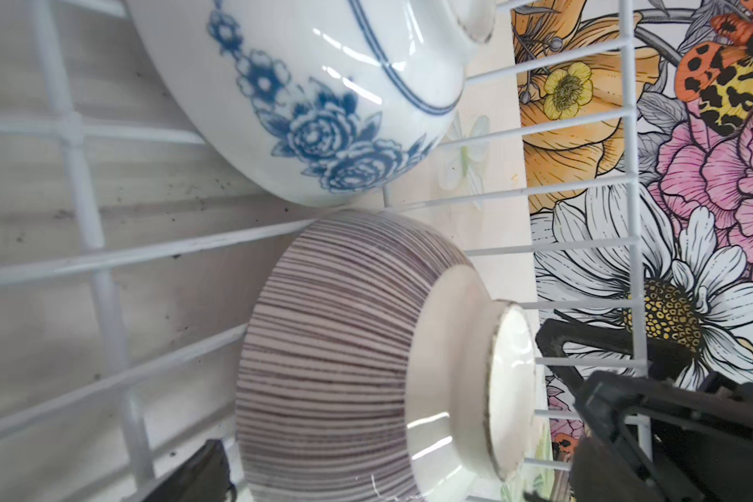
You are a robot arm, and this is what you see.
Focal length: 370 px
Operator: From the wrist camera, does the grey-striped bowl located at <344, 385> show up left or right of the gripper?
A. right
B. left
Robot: B
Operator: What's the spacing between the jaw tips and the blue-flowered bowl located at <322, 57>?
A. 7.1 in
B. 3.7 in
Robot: B
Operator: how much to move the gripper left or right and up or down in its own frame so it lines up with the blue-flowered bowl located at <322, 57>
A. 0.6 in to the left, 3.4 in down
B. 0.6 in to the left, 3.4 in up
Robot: B
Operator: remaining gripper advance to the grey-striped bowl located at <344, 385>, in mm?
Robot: 8 mm.
